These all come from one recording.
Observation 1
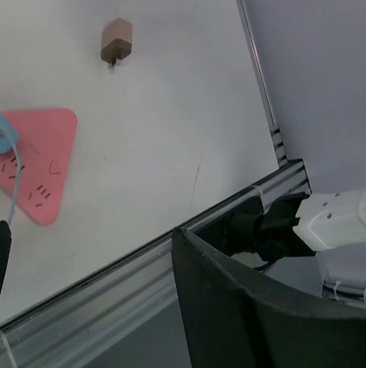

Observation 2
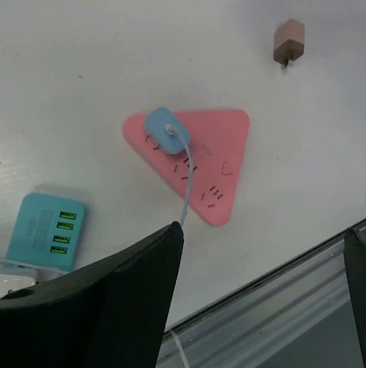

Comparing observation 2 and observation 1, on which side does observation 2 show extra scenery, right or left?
Left.

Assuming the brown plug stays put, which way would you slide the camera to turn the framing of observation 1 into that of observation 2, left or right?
Left.

